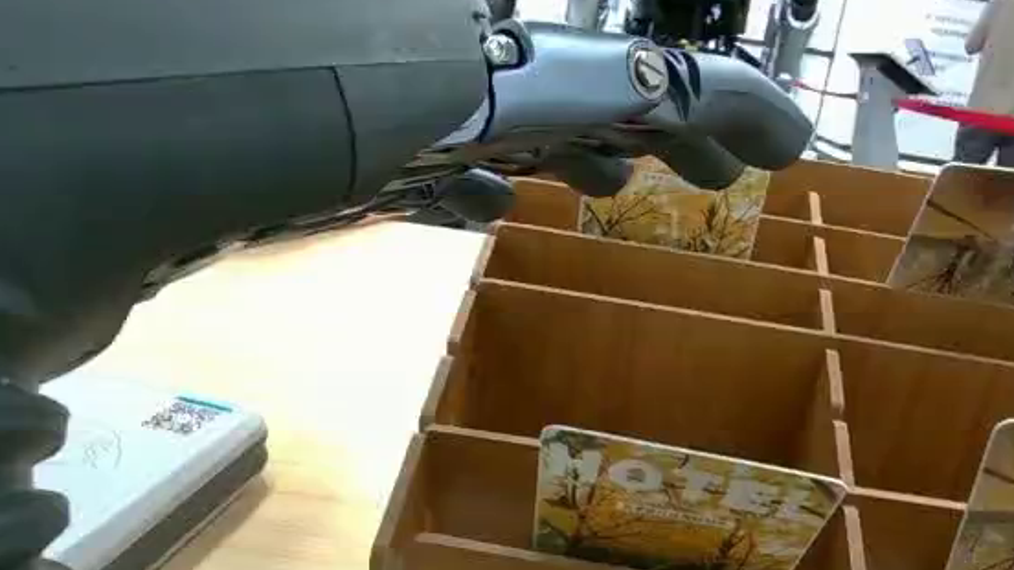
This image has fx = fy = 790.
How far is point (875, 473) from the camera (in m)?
0.189
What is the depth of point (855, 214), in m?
0.219
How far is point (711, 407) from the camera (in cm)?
18.5
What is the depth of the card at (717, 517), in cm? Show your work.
Actual span: about 4.5 cm
Edge pixels: (537, 486), (818, 535)
Span in the image = sqrt((818 - 537)^2 + (535 - 486)^2) = 285 px
Depth = focal length * actual span / span in the image = 790 * 4.5 / 285 = 12.5 cm
